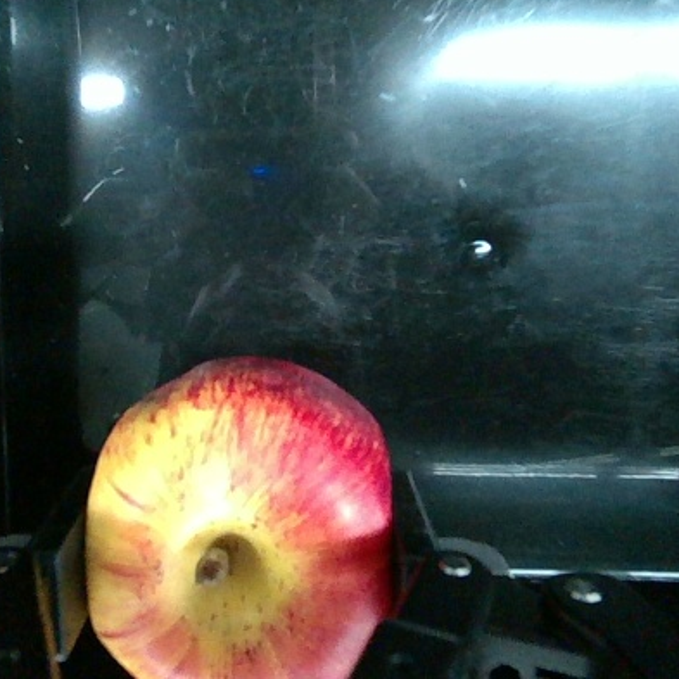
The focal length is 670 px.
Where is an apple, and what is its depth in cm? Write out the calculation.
Pixel: (239, 526)
Opposite edges: (87, 518), (391, 518)
Apparent span = 391 - 87 = 304 px
Actual span: about 5.8 cm
Depth = focal length * actual span / apparent span = 670 * 5.8 / 304 = 12.8 cm
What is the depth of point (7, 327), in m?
0.211
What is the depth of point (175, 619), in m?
0.123
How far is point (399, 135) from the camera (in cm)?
20.0
